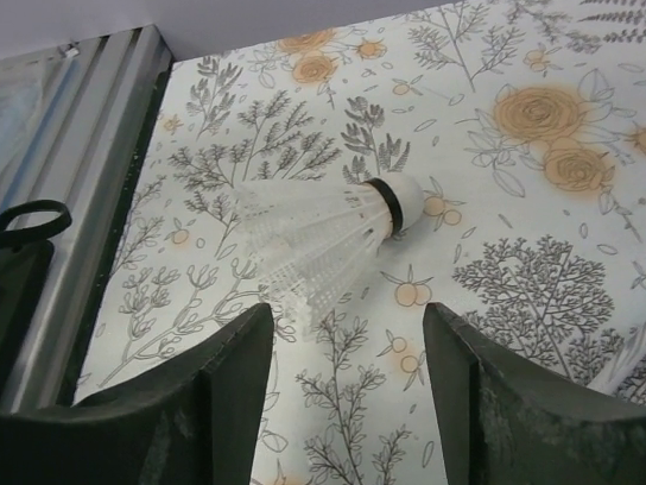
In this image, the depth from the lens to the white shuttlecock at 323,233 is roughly 0.168 m.
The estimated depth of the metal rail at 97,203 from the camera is 0.282 m.
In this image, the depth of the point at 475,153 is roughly 0.228 m.
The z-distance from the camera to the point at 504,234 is 0.198 m.
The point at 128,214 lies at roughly 0.266 m from the camera.
